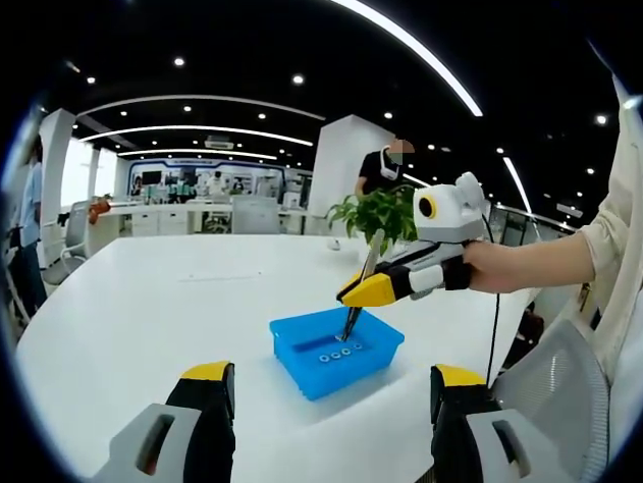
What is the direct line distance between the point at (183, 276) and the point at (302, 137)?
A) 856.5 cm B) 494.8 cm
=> B
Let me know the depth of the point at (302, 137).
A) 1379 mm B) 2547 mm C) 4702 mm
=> C
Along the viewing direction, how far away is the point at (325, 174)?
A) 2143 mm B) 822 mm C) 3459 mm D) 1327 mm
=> C
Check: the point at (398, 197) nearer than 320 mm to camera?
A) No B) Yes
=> A
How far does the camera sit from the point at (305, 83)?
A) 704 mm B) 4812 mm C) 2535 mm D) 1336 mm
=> C
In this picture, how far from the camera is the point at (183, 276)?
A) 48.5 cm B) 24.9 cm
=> A
